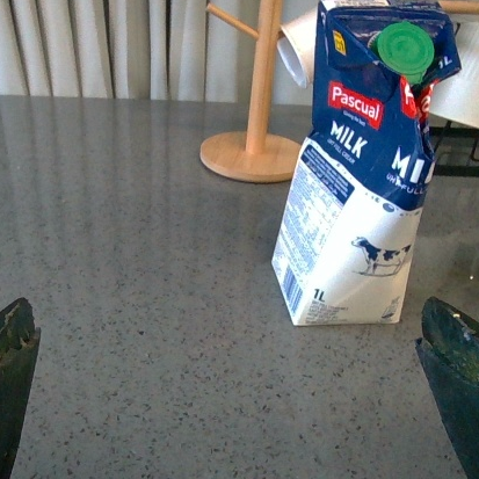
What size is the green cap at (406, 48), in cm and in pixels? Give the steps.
Physical size ≈ 2.9 cm
Opposite edges: (383, 31), (428, 65)
Size in pixels = √((428 − 383)² + (65 − 31)²) = 56 px
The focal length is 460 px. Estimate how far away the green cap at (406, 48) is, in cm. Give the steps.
Distance from the camera = focal length × physical size / size in pixels = 460 × 2.9 / 56 = 23.8 cm
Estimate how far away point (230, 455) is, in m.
0.227
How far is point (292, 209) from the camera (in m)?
0.332
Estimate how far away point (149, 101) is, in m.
0.746
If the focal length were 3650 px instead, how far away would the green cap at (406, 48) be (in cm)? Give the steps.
Distance from the camera = focal length × physical size / size in pixels = 3650 × 2.9 / 56 = 189.0 cm
